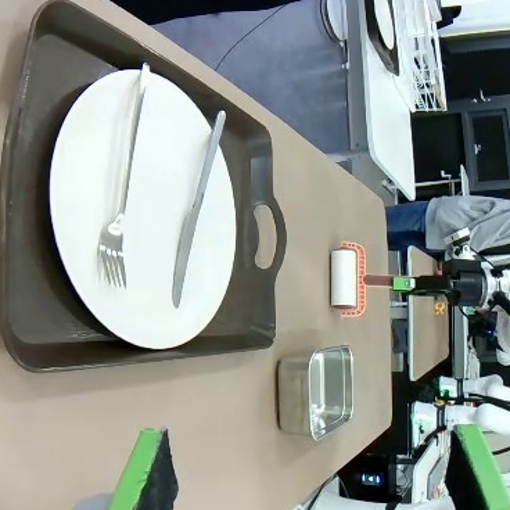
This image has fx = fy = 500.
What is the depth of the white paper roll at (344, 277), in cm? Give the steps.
Real size ≈ 10.6 cm
Edge pixels: (344, 248), (344, 308)
Size in pixels = 308 - 248 = 60 px
Distance from the camera = focal length · real size / size in pixels = 500 · 10.6 / 60 = 88.3 cm
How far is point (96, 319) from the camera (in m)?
0.396
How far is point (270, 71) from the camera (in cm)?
232.5
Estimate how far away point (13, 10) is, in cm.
29.8
